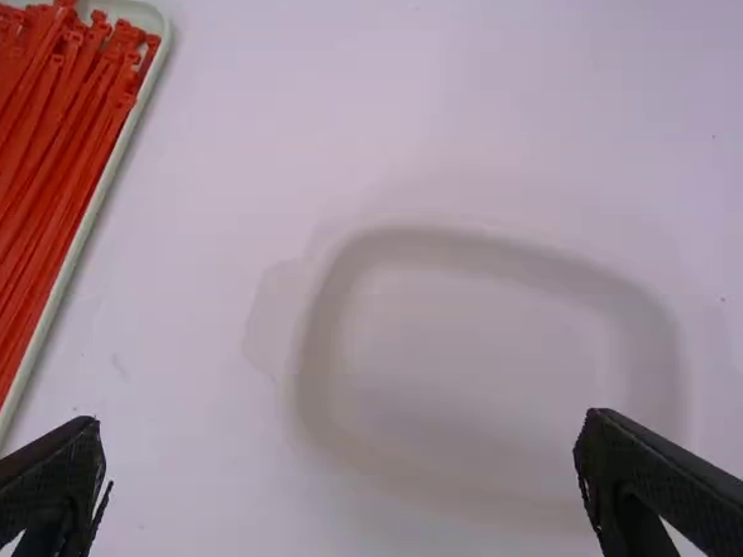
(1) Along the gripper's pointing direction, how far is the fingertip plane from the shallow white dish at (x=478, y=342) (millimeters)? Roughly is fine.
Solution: 160 mm.
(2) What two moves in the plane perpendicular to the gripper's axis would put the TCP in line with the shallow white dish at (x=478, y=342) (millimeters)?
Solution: Right 76 mm; down 91 mm.
